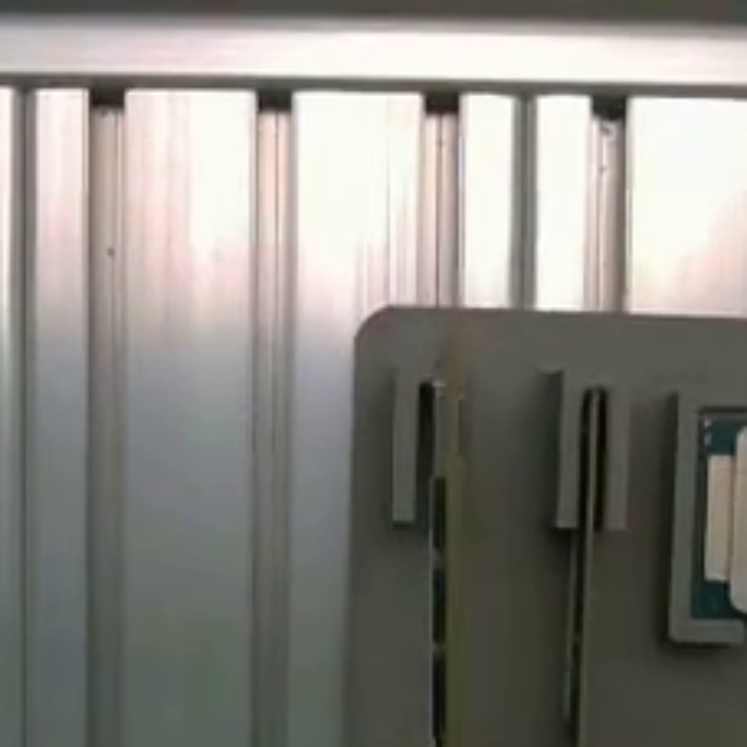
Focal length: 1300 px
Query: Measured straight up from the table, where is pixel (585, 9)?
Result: 0.00 meters
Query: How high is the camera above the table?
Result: 0.31 meters
